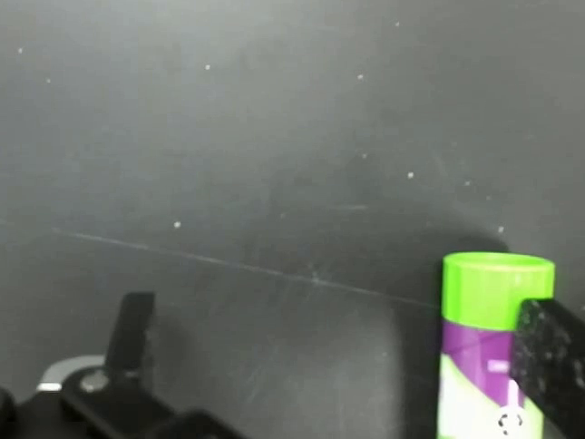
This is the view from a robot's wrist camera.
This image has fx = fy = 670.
How far does the camera sit from point (239, 202)? Reply in plain English.
=> Point (239, 202) has a depth from the camera of 0.185 m.
How far does the camera sit from point (567, 5)? Reply in plain English.
=> Point (567, 5) has a depth from the camera of 0.190 m.
How far does the camera sit from point (473, 229)? Reply in plain English.
=> Point (473, 229) has a depth from the camera of 0.192 m.
